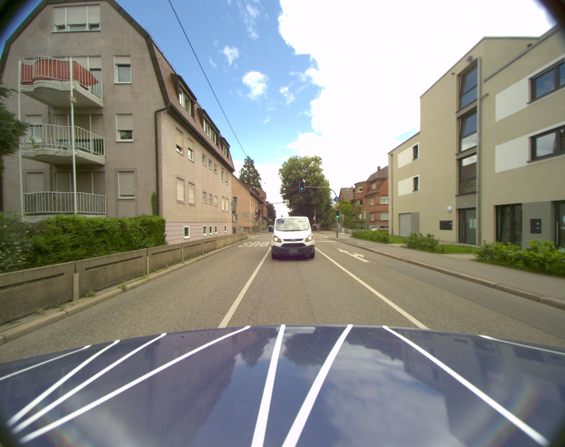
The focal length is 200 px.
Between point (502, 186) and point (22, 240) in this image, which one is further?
point (502, 186)

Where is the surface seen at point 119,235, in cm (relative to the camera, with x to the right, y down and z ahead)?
(-598, 37, 724)

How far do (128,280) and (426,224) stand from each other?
786 inches

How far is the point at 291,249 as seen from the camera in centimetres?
891

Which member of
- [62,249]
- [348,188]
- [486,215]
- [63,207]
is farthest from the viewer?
[348,188]

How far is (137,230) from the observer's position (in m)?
8.03

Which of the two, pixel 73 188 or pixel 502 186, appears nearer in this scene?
pixel 73 188

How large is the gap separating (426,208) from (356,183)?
81.8ft

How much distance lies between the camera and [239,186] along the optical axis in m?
34.8

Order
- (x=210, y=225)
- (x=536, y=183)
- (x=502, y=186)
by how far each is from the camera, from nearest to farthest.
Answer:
(x=536, y=183), (x=502, y=186), (x=210, y=225)

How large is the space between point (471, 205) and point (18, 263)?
1987 cm

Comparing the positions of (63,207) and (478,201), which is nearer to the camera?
(63,207)

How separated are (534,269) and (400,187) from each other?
16.6 meters

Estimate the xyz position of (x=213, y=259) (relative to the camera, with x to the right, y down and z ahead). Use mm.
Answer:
(-3606, 1747, 10197)

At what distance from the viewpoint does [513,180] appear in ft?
33.8

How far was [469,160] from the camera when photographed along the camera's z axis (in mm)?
13764

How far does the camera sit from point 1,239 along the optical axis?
4.18 metres

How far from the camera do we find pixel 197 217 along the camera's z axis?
544 inches

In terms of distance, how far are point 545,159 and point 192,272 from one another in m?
16.1

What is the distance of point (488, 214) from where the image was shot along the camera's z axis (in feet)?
38.0

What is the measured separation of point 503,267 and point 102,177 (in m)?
17.0

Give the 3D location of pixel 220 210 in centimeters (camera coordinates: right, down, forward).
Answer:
(-593, -141, 1878)

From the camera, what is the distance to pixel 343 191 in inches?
2535
